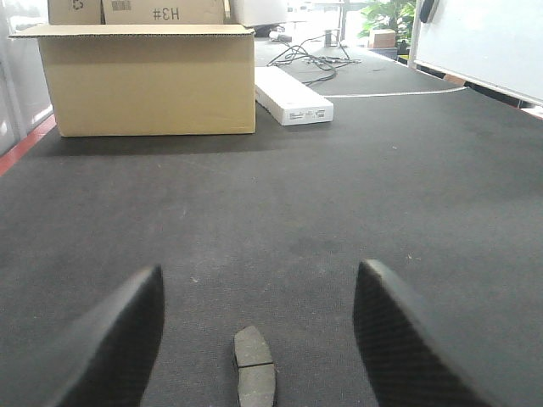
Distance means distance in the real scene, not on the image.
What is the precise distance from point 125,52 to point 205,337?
0.678 meters

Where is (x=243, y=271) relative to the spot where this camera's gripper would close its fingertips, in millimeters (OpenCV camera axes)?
(-24, 75, 393)

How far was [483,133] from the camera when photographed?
990 mm

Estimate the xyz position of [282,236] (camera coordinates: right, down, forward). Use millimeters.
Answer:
(27, 70, 588)

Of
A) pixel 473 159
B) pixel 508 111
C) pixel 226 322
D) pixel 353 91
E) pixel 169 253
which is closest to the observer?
pixel 226 322

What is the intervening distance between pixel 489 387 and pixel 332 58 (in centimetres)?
205.1

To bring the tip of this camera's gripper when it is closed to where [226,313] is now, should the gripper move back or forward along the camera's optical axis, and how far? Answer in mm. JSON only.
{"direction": "forward", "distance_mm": 329}

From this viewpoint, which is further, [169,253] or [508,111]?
[508,111]

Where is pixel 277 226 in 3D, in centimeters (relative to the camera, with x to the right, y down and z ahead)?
(2.2, 6.0, 61.3)

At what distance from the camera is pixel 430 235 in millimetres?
588

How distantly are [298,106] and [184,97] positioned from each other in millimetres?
286

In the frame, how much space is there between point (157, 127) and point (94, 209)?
0.353m

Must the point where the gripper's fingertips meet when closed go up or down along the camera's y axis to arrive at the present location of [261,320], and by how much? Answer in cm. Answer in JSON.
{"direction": "down", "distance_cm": 11.0}

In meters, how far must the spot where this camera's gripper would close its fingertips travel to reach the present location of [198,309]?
0.356

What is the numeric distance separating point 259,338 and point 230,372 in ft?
0.131

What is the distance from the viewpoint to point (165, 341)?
1.357 ft

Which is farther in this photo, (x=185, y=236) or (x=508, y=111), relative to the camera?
(x=508, y=111)

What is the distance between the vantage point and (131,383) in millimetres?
92

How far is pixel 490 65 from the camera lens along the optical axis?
4.362 feet

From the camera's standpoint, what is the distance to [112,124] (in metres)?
0.955

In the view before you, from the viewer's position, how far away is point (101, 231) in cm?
60.0

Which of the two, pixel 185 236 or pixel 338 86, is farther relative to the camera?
pixel 338 86

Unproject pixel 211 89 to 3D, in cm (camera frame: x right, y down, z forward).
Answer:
(-11.5, -21.7, 93.7)

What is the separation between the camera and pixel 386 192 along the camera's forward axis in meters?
0.712

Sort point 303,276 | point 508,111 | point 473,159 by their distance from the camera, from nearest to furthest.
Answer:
point 303,276, point 473,159, point 508,111

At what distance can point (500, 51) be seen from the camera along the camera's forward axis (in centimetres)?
128.6

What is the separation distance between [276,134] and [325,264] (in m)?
0.522
